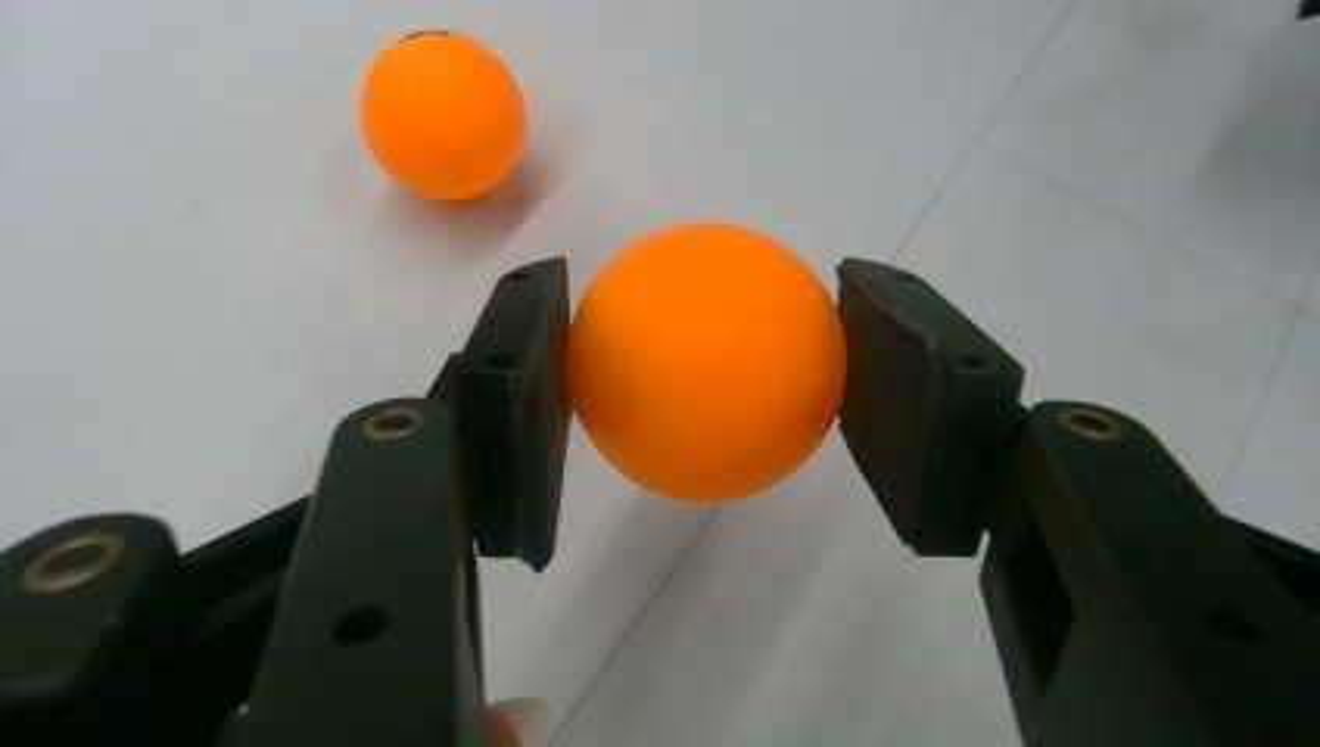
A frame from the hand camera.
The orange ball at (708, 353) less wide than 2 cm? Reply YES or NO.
NO

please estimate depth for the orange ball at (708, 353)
9.1 cm

